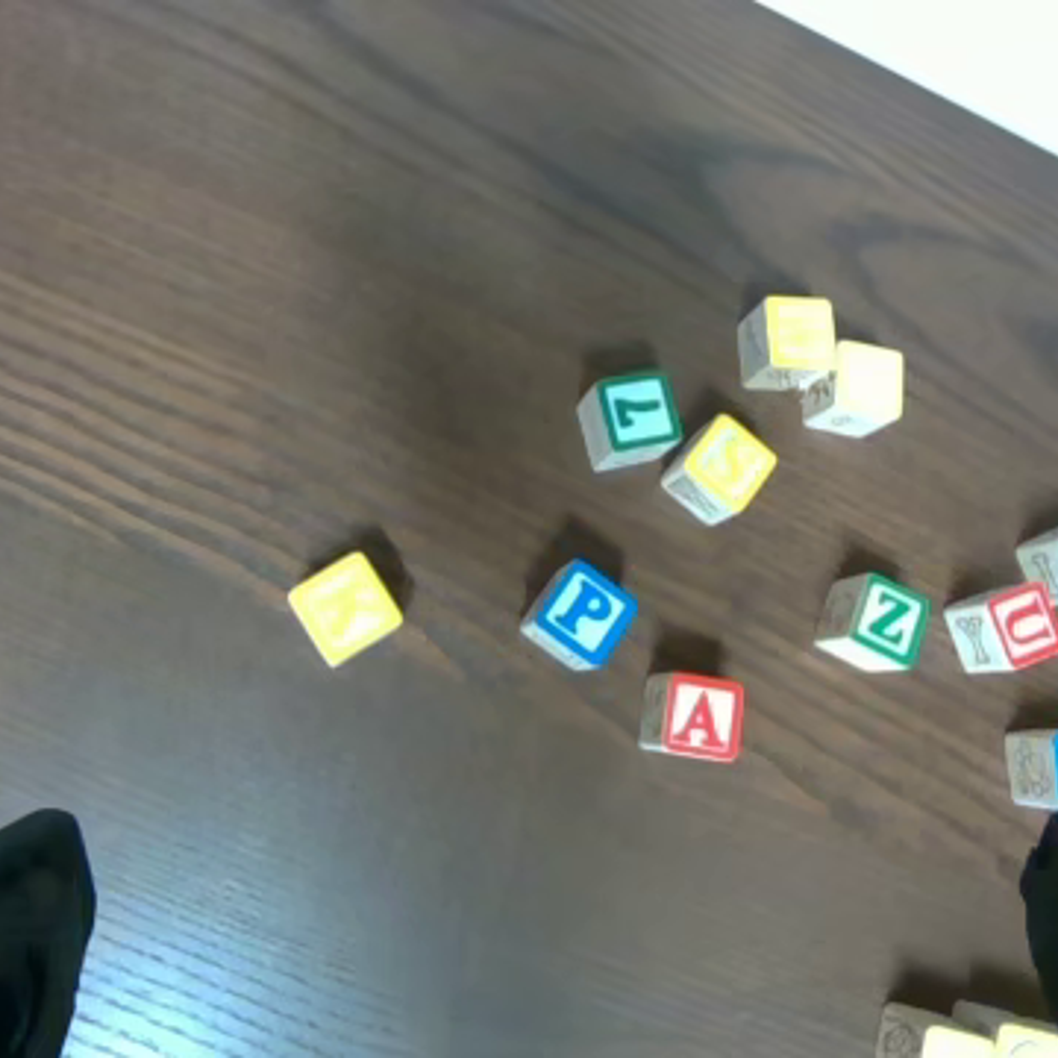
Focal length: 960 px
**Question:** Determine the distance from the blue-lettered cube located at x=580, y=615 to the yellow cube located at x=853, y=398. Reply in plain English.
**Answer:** I'd say 14.8 centimeters.

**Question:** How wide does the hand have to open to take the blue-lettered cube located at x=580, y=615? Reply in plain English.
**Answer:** 3.3 centimeters, roughly.

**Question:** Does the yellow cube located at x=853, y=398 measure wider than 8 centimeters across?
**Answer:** No.

